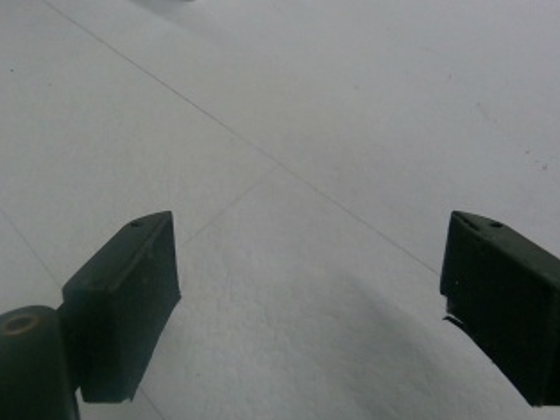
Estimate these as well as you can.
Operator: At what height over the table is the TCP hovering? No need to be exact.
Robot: 3 cm
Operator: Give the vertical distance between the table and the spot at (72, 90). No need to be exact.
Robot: 0 cm
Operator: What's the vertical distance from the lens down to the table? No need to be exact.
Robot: 13 cm
